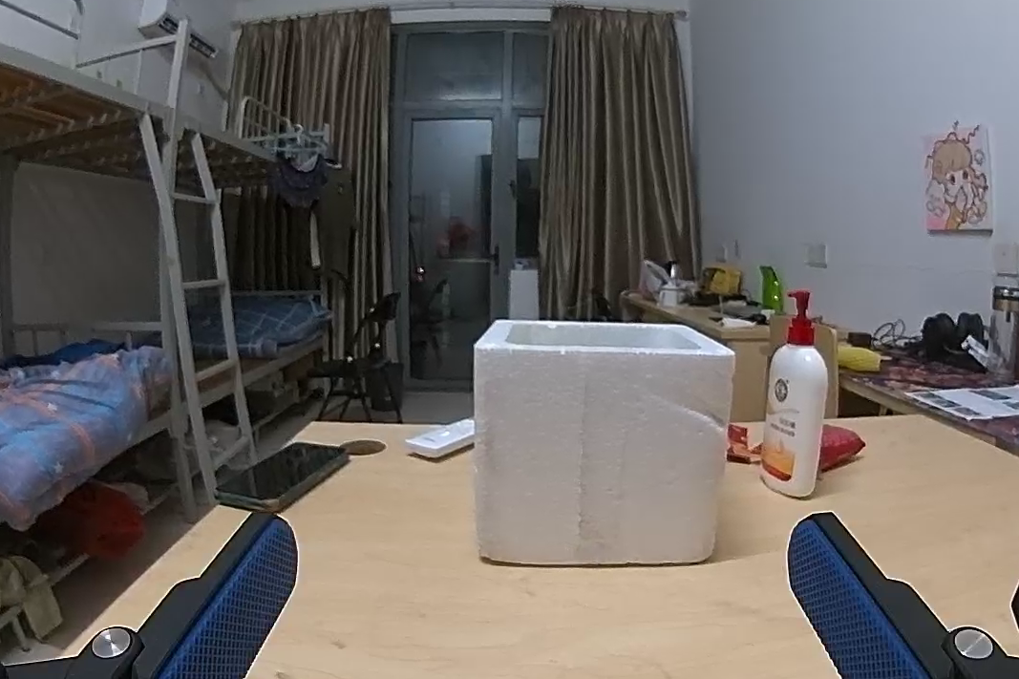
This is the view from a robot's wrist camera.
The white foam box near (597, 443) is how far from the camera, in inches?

around 15.0 in

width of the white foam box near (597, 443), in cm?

around 16.9 cm

